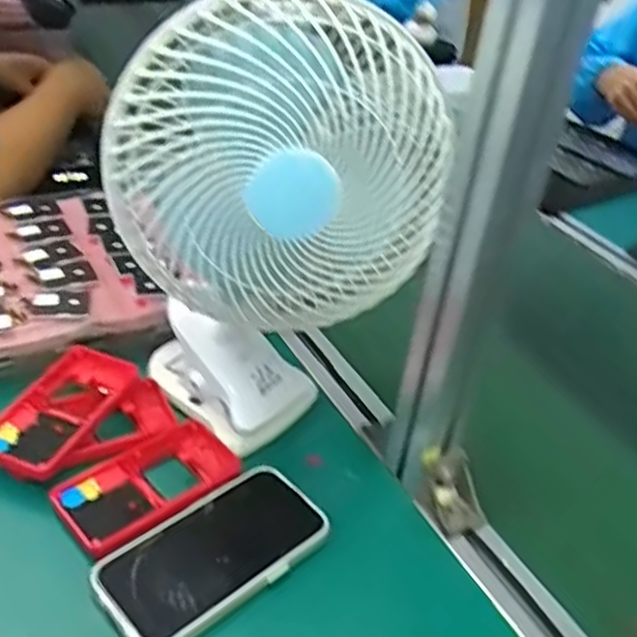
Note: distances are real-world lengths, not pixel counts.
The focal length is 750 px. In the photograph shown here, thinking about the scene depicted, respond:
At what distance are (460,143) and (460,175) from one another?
19 millimetres

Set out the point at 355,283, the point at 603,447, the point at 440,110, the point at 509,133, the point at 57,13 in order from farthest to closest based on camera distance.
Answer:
1. the point at 57,13
2. the point at 603,447
3. the point at 355,283
4. the point at 440,110
5. the point at 509,133

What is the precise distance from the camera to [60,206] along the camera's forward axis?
2.508ft

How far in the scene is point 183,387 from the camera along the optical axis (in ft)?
2.004

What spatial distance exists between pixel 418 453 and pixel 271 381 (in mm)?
134

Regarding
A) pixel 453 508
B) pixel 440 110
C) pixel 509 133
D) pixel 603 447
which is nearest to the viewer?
pixel 509 133

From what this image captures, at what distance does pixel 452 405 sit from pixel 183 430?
8.10 inches

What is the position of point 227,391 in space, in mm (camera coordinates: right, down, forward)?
(-71, 57, 586)

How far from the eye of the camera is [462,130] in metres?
0.434

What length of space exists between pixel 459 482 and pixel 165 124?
1.082 feet

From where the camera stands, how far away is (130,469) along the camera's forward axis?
546 millimetres

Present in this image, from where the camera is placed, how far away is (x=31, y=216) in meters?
0.763

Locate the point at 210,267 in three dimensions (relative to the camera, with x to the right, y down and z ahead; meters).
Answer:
(-0.064, -0.030, 0.445)

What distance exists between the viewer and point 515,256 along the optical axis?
18.68 inches

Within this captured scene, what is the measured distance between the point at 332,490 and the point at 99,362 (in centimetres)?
21.8

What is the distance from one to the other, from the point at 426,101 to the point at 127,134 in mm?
179

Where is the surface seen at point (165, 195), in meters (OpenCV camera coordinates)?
(-0.090, -0.072, 0.438)

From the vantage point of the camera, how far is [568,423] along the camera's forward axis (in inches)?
24.40

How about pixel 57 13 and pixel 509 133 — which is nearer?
pixel 509 133

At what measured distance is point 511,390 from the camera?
1.973 ft

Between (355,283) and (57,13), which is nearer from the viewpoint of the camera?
(355,283)

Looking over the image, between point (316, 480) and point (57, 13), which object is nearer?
point (316, 480)

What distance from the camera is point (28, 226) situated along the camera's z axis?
748 millimetres
